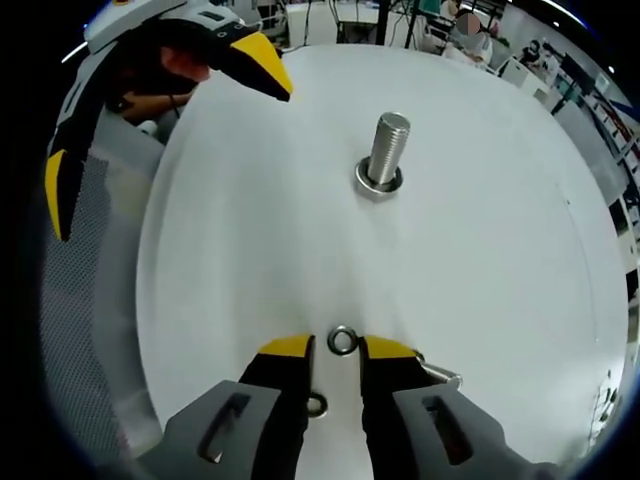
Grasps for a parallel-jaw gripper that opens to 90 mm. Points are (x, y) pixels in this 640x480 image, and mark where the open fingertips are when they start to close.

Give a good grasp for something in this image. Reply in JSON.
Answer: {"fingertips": [[340, 145], [429, 169]]}

